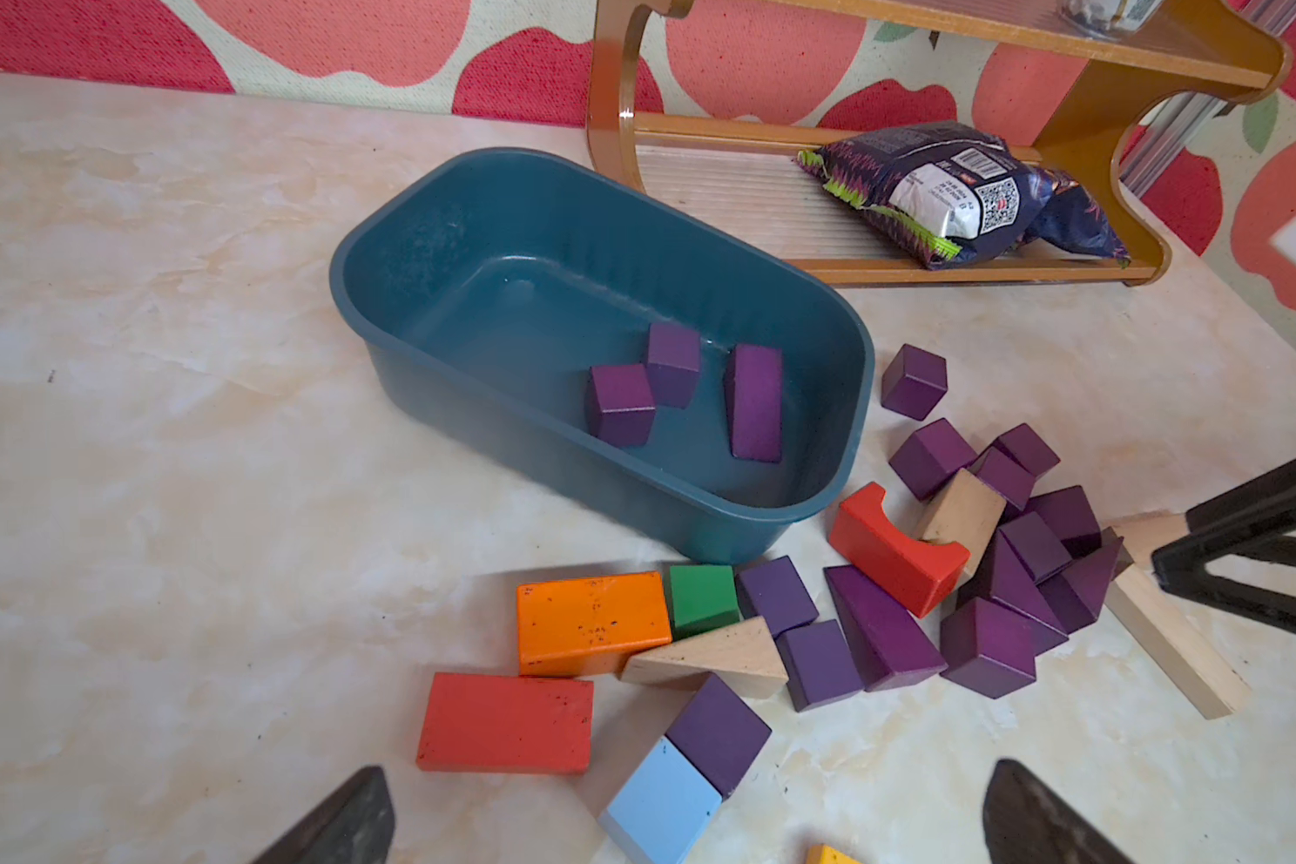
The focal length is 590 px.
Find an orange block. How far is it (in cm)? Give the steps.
Position in the image: (590, 624)
Endpoints: (518, 633), (668, 619)
Apparent span = √((668 − 518)² + (633 − 619)²) = 151 px
Actual span ≈ 5.8 cm
Distance = focal length × actual span ÷ apparent span = 590 × 5.8 ÷ 151 = 22.7 cm
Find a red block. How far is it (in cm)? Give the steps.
Position in the image: (502, 725)
Endpoints: (424, 721), (590, 729)
Apparent span = √((590 − 424)² + (729 − 721)²) = 166 px
Actual span ≈ 5.9 cm
Distance = focal length × actual span ÷ apparent span = 590 × 5.9 ÷ 166 = 21.0 cm
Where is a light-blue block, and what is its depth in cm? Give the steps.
Position in the image: (659, 812)
Endpoints: (625, 784), (697, 840)
Apparent span = √((697 − 625)² + (840 − 784)²) = 91 px
Actual span ≈ 2.9 cm
Distance = focal length × actual span ÷ apparent span = 590 × 2.9 ÷ 91 = 18.8 cm
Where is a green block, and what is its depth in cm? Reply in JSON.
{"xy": [700, 583], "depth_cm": 26.4}
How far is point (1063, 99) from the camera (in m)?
0.575
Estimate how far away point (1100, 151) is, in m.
0.555
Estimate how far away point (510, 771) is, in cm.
21.2
